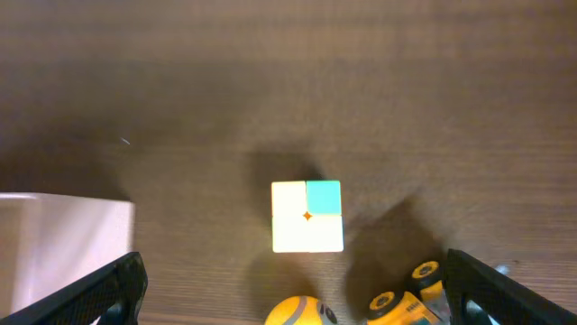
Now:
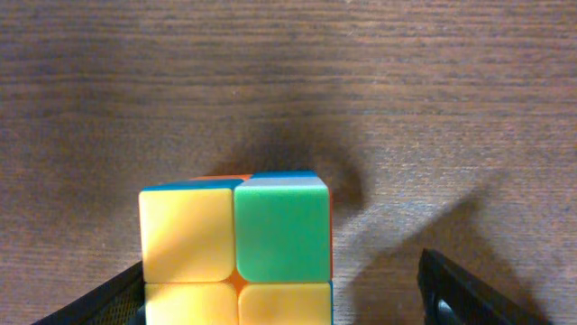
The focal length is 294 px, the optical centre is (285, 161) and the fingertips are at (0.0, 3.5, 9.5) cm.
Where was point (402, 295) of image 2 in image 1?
[378, 248]
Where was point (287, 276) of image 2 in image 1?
[326, 213]
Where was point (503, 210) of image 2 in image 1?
[423, 206]
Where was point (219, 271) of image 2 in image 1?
[301, 211]
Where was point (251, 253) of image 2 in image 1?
[312, 204]
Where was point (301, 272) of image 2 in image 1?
[331, 211]
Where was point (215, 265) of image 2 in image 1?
[300, 209]
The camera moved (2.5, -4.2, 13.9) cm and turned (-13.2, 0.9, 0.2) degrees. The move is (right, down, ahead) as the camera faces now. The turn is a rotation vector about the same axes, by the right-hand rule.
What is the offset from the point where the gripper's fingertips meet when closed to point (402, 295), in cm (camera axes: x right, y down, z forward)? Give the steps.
Same point in image 1: (378, 248)
Lens distortion: small
Corrected for the turn = (378, 248) rotated by (13.2, -0.9, -0.2) degrees = (370, 177)
Parallax in y = 177 - 295 = -118 px
Pixels from centre = 177 - 161 = 16 px
Depth = (focal length · move down - pixels from centre · move ahead) / parallax = (294 · (-4.2) - 16 · 13.9) / (-118) = (-1234.8 - 222.4) / (-118) = -1457.2 / (-118) = 12.3 cm
Right of the camera = (x - centre x) · depth / focal length = (402 - 285) · 12.3 / 294 = 4.9 cm
Down from the camera = (y - centre y) · depth / focal length = (295 - 161) · 12.3 / 294 = 5.6 cm
From the fingertips = (right, down, depth) - fingertips = (4.9, 5.6, 12.3) - (0.0, 3.5, 9.5) = (4.9, 2.1, 2.8) cm
Between the fingers? no
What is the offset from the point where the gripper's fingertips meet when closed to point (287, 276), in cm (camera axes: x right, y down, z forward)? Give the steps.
Same point in image 1: (326, 213)
Lens distortion: small
Corrected for the turn = (326, 213) rotated by (13.2, -0.9, -0.2) degrees = (321, 145)
Parallax in y = 145 - 276 = -131 px
Pixels from centre = 145 - 161 = -16 px
Depth = (focal length · move down - pixels from centre · move ahead) / parallax = (294 · (-4.2) - (-16) · 13.9) / (-131) = (-1234.8 - (-222.4)) / (-131) = -1012.4 / (-131) = 7.7 cm
Right of the camera = (x - centre x) · depth / focal length = (287 - 285) · 7.7 / 294 = 0.1 cm
Down from the camera = (y - centre y) · depth / focal length = (276 - 161) · 7.7 / 294 = 3.0 cm
From the fingertips = (right, down, depth) - fingertips = (0.1, 3.0, 7.7) - (0.0, 3.5, 9.5) = (0.1, -0.5, -1.8) cm
Between the fingers? maybe
